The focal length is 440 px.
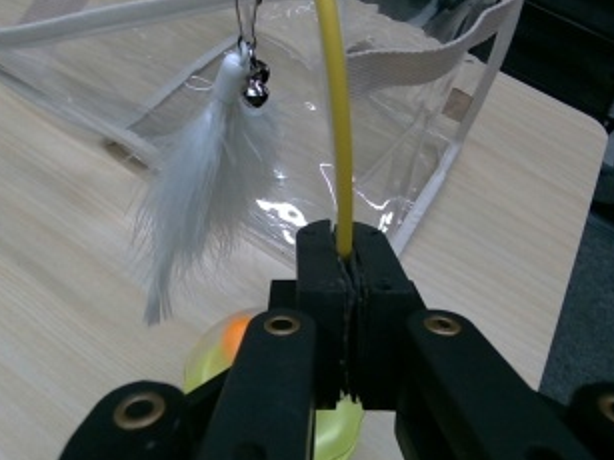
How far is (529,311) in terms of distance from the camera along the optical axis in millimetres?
325

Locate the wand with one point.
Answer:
(339, 119)

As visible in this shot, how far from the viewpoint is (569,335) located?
101.7 cm

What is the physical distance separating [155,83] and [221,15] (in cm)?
12.0

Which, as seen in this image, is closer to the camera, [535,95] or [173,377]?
[173,377]

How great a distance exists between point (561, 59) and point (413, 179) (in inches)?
62.77

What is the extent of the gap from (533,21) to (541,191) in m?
0.878

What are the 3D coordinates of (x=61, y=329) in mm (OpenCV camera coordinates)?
(-153, 62, 267)

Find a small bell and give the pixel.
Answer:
[257, 85]

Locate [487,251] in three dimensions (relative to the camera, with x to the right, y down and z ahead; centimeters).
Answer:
(14.2, 1.7, 34.6)

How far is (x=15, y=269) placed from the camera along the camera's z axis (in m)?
0.281

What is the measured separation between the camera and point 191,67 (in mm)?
401

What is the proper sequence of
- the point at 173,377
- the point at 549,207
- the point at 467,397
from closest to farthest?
the point at 467,397 → the point at 173,377 → the point at 549,207

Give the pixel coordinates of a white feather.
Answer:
(201,191)

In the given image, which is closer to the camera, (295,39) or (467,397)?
(467,397)

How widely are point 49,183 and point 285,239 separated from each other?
18.1 cm

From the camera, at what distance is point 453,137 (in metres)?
0.392

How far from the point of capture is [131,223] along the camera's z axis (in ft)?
1.026

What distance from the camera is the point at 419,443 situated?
0.068 m

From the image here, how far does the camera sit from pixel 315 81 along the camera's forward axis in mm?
421
